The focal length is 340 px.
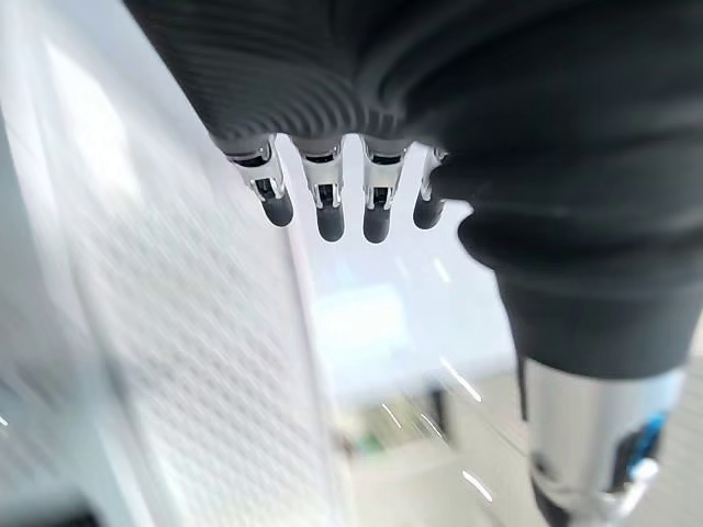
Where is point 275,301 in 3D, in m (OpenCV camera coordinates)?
(-0.066, 0.014, 0.268)

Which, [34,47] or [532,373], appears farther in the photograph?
[34,47]

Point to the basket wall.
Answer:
(188, 363)

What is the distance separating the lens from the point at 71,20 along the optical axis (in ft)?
0.797

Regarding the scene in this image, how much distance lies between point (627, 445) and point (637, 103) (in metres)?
0.059

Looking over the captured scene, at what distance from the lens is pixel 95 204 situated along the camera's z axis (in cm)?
22.7

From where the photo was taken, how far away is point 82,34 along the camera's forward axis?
251 mm

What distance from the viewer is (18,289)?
0.701 ft

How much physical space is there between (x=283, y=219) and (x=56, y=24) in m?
0.228

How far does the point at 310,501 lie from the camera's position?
1.118 ft

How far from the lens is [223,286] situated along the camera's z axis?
0.841ft

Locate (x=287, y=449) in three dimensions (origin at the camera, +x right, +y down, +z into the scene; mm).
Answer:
(-65, 152, 313)

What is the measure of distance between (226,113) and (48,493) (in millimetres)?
314

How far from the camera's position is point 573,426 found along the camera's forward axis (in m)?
0.068

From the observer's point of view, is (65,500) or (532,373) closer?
(532,373)

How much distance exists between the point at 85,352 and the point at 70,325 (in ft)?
0.067

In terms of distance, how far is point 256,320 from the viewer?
0.883 ft
